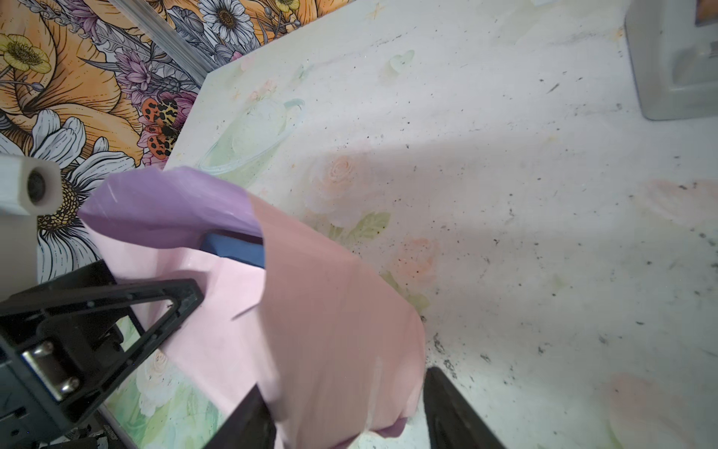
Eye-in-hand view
Please report the distance between the lens and the point at (285,101). Roughly is fine. Answer: The range from the camera to the point at (285,101) is 44 cm.
depth from camera for the point at (330,63)
Roughly is fine. Answer: The point at (330,63) has a depth from the camera of 41 cm.
Report the depth value at the point at (510,406). Roughly is fine. Answer: Along the camera's viewing axis, the point at (510,406) is 17 cm out.
Work out how far the point at (555,34) is from the camera's viewpoint. Roughly is fine. Answer: The camera sees the point at (555,34) at a depth of 24 cm.
What is the distance between the camera and the point at (581,430)? Roughly is fine. Answer: Looking through the camera, the point at (581,430) is about 15 cm away.
Next, the distance between the point at (330,63) and the point at (510,406). Roughly is fine. Answer: Measured in 3D, the distance from the point at (330,63) to the point at (510,406) is 47 cm.
how far away is the point at (425,335) from the camera in this shot
Roughly is fine. Answer: Seen from the camera, the point at (425,335) lies at a depth of 21 cm.
The point at (496,395) is how far from the camera? Roughly is fine. Answer: The camera is separated from the point at (496,395) by 17 cm.
